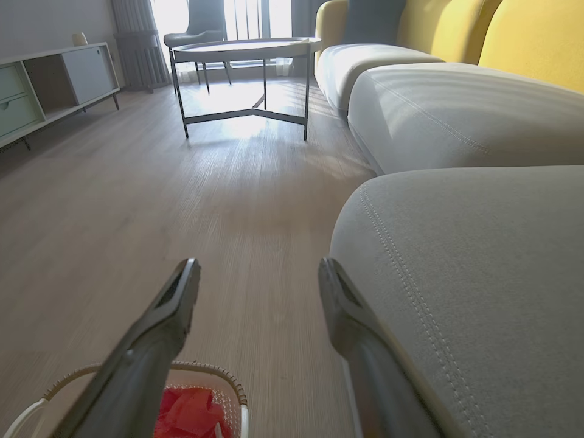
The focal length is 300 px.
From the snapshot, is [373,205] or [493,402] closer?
[493,402]

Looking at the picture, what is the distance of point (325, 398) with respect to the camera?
1.746 ft

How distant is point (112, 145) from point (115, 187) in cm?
60.5

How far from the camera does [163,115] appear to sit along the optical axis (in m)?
2.16

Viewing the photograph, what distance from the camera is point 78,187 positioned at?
1.23 metres

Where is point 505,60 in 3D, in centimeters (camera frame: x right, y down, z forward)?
(85.9, -64.2, 128.7)

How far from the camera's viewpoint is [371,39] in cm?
244.1

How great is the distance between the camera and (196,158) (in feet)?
4.73

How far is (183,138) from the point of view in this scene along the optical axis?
5.536 ft

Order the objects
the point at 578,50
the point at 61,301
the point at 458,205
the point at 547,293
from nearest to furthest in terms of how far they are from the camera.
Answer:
1. the point at 547,293
2. the point at 458,205
3. the point at 61,301
4. the point at 578,50

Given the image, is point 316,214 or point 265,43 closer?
point 316,214

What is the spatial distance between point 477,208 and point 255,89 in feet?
8.39

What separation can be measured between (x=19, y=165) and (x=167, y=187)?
102.5 cm

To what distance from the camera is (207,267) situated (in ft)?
2.64

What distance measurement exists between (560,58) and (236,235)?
120.4cm

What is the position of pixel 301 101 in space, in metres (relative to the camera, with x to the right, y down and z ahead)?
(0.064, -0.846, 2.188)

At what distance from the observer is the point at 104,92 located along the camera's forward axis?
208.2 centimetres

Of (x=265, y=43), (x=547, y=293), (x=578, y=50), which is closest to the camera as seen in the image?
(x=547, y=293)

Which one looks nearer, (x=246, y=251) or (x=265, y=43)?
(x=246, y=251)

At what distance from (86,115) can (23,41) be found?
0.63 meters

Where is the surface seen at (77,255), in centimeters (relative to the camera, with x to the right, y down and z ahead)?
(-65.7, 11.2, 84.9)

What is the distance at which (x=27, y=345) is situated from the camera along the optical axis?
0.59 m

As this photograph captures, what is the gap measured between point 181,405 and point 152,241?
0.61m
